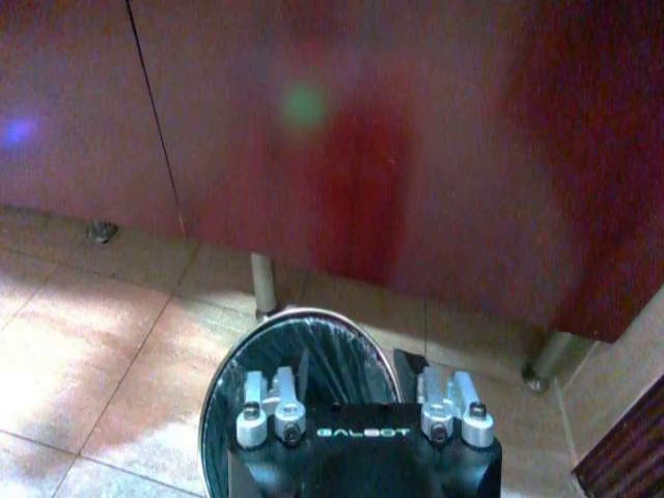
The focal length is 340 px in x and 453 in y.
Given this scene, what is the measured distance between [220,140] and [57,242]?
2.269 feet

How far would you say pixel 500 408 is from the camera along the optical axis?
26.66 inches

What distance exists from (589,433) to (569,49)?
510 millimetres

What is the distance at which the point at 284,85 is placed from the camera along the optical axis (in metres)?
0.44

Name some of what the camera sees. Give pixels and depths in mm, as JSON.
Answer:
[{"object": "trash bin", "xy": [228, 375], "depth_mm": 421}]

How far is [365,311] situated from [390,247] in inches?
10.60

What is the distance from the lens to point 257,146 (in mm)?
501

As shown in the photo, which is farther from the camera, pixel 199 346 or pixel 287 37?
pixel 199 346

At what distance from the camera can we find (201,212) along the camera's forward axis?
59.4cm

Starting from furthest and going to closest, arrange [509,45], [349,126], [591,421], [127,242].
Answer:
[127,242] > [591,421] > [349,126] > [509,45]

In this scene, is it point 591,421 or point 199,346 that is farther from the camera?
point 199,346

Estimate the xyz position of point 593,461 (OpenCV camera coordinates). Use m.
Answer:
(0.436, 0.260, 0.568)

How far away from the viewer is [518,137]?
412 millimetres

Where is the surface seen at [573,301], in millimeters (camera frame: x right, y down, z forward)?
(367, 53, 520)

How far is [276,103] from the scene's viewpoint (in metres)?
0.46

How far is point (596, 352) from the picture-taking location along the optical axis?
1.986 ft

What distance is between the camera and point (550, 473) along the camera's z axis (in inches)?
24.09

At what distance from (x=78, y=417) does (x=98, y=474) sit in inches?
4.27
